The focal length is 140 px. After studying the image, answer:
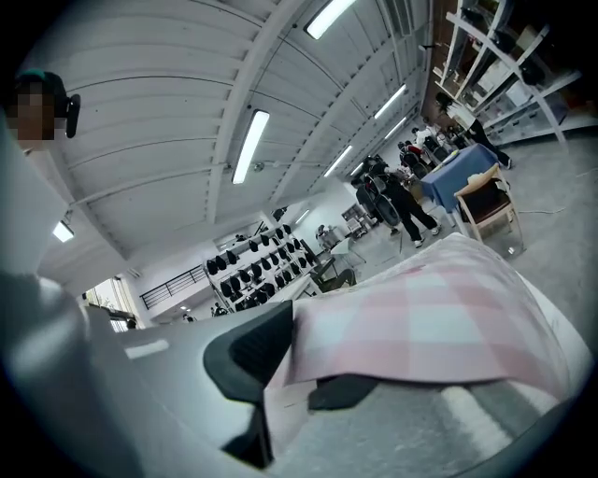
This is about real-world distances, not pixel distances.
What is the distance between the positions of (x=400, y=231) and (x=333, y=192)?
269.2cm

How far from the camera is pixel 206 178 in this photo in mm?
1945

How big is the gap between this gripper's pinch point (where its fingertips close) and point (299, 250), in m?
3.061

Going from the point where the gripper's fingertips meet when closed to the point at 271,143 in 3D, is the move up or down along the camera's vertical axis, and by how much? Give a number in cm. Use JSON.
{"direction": "up", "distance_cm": 165.7}

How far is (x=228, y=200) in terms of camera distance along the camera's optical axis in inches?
110.50

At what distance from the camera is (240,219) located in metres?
3.362

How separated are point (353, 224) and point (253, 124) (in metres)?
4.384

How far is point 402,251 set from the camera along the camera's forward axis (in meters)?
1.975

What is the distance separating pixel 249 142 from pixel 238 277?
202.9 centimetres

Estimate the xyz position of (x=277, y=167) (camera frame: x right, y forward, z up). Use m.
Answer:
(-0.510, 2.974, 1.489)

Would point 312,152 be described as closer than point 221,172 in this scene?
No

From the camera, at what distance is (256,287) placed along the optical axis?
2248 mm

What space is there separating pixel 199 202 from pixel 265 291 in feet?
6.644

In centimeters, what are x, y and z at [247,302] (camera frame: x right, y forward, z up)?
(-84.3, 200.9, -109.3)

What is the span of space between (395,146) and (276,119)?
168.44 inches

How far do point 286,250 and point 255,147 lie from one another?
6.619 feet

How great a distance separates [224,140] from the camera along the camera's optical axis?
1456mm

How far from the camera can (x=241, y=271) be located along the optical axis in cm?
222.9

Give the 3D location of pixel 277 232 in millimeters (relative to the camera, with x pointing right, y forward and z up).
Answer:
(-524, 3088, 18)

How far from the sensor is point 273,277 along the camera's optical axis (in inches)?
98.12

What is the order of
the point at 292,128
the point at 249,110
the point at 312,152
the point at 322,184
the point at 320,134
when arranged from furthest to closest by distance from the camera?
the point at 322,184 → the point at 312,152 → the point at 320,134 → the point at 292,128 → the point at 249,110

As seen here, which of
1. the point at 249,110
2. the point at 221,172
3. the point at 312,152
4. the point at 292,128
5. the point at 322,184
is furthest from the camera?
the point at 322,184

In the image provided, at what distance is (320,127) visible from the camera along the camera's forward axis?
2481 mm

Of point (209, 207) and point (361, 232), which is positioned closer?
point (209, 207)

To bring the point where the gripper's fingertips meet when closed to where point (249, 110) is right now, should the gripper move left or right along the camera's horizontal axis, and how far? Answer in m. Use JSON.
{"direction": "left", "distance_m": 0.656}

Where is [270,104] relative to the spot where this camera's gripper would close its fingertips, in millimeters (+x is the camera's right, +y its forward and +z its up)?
(-408, 1404, 1841)

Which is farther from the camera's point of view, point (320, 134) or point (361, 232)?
point (361, 232)
